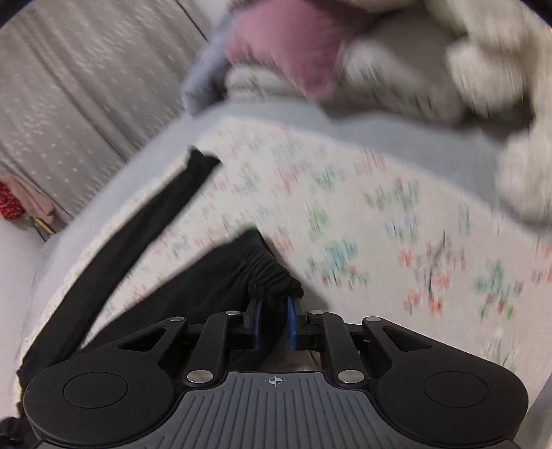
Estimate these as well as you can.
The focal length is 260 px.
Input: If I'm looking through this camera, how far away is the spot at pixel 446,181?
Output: Its depth is about 17.6 centimeters.
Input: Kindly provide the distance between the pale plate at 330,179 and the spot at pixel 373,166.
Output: I can't see the pale plate here.
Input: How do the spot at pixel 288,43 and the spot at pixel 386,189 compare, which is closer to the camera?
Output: The spot at pixel 386,189 is the nearer one.
